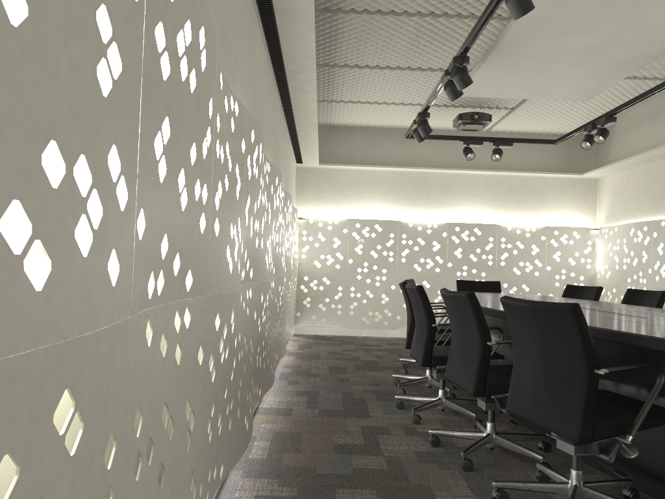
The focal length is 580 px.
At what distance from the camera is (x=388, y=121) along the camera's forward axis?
21.4 feet

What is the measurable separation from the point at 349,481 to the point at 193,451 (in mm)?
1055

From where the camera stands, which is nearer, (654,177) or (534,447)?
(534,447)

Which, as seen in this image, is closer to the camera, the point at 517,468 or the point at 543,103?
the point at 517,468

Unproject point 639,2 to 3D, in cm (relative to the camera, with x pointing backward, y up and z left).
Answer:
(-275, 118, -147)

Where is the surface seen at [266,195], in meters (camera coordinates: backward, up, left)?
(-3.00, 0.28, 0.34)

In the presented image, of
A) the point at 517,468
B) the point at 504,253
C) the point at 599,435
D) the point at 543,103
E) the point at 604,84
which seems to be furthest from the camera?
the point at 504,253

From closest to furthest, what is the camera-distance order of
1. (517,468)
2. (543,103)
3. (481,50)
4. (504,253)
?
(517,468) → (481,50) → (543,103) → (504,253)

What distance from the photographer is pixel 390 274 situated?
271 inches

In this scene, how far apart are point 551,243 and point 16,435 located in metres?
7.02

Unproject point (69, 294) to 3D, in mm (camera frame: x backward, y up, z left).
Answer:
(-628, -48, 287)

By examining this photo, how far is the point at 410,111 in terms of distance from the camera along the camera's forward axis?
6067mm

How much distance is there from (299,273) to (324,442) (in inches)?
164

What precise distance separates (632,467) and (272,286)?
2.19m

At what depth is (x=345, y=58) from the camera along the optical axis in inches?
180

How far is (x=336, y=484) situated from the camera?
2232 millimetres

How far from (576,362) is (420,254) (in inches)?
198

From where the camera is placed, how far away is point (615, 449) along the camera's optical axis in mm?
1932

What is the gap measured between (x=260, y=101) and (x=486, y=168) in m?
4.65

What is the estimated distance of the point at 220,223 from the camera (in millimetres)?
1613

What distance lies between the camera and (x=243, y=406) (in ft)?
7.34

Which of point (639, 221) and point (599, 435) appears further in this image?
point (639, 221)

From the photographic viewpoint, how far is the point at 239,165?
2000 millimetres
